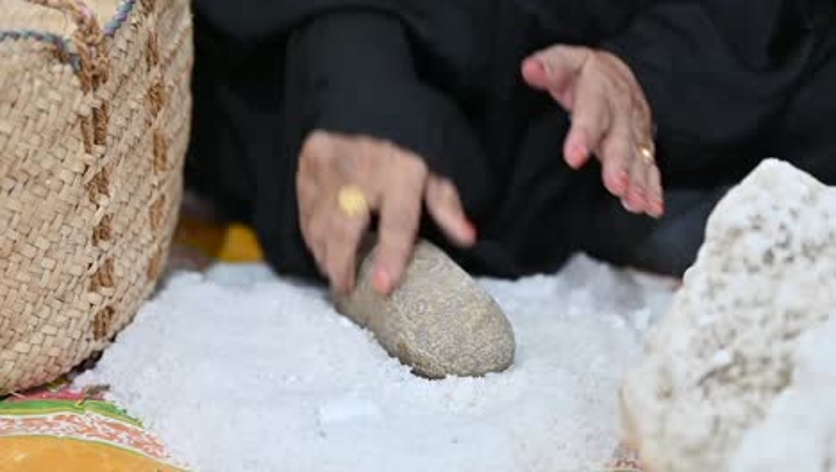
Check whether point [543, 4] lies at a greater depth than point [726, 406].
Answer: Yes
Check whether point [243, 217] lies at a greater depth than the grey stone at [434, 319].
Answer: Yes
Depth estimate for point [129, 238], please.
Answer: Approximately 167cm
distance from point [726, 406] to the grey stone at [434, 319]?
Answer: Approximately 34cm
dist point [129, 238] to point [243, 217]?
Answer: Approximately 35cm
